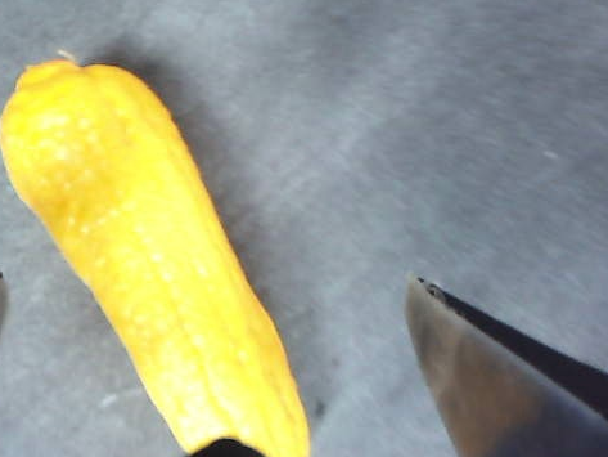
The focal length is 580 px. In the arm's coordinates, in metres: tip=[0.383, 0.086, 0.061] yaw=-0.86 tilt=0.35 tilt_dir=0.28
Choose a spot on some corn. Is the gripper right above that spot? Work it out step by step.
Corn: at (143, 270)
Spot straight below the gripper: (208, 275)
Offset right in the picture ≈ -0.016 m
Offset up in the picture ≈ 0.002 m
Picture right, in the arm's axes = (cos(yaw), sin(yaw)) = (cos(-0.86), sin(-0.86)) = (0.652, -0.758)
Picture up, in the arm's axes = (-sin(yaw), cos(yaw)) = (0.758, 0.652)
Move = offset right · picture right + offset up · picture up = -0.016 · (0.652, -0.758) + 0.002 · (0.758, 0.652) = (-0.009, 0.013) m
Goal = tip + move = (0.383, 0.086) + (-0.009, 0.013) = (0.374, 0.099) m
Distance to move = √((-0.009)² + 0.013²) = 0.016 m
Lined up (within 0.02 m)? 0.016 < 0.02, so yes
